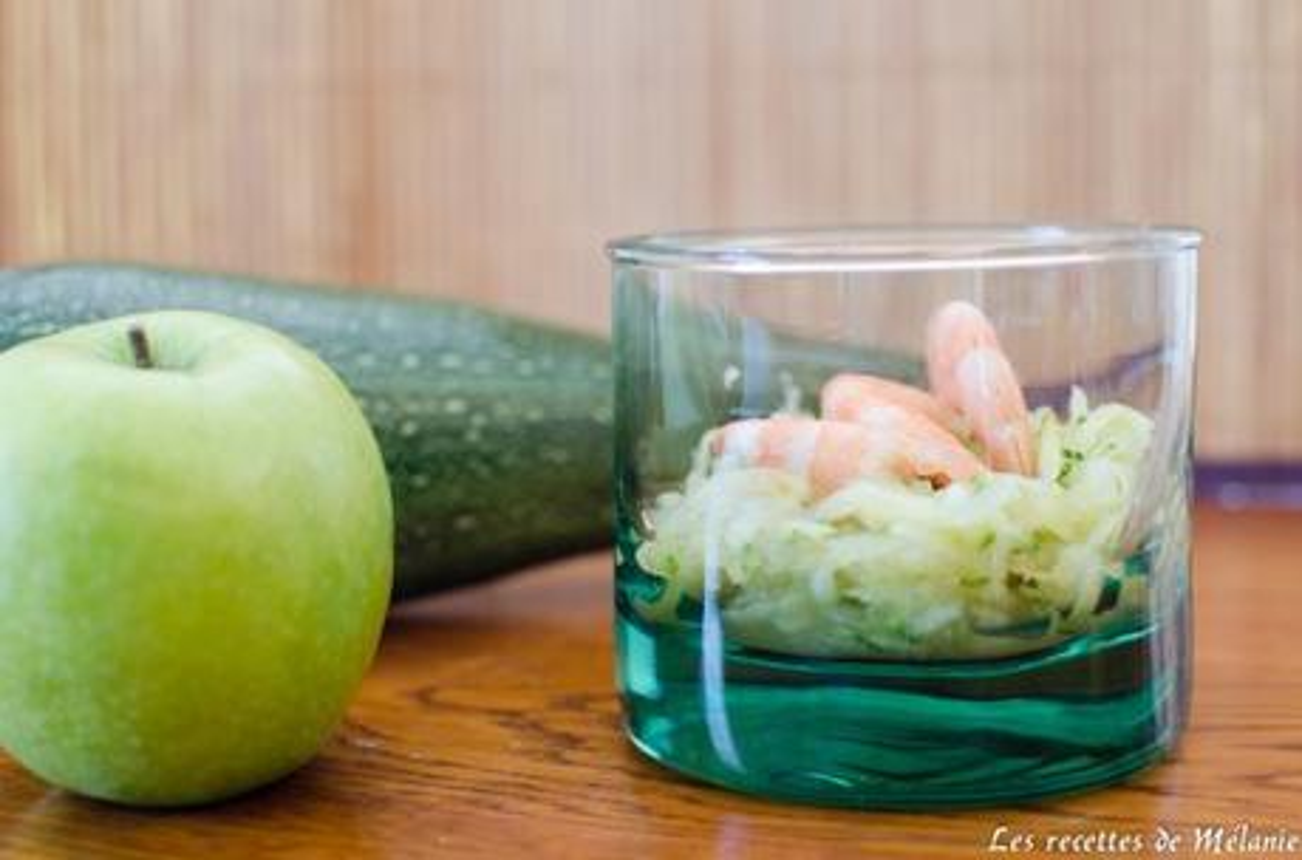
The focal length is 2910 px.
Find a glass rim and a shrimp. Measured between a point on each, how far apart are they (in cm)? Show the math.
Glass rim: pixel (901, 247), depth: about 43.0 cm
Shrimp: pixel (850, 448), depth: about 39.9 cm
Offset in the image plane: about 3.1 cm
Depth offset = 43.0 - 39.9 = 3.1 cm
Total distance = sqrt(offset in the image plane^2 + depth offset^2) = sqrt(3.1^2 + 3.1^2) = 4.4 cm
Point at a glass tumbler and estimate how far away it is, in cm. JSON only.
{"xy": [904, 504], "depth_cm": 39.5}
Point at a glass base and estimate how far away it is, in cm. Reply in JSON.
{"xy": [907, 719], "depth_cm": 39.5}
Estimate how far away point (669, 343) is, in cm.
42.2
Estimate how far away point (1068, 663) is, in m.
0.40
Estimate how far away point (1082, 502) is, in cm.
40.0
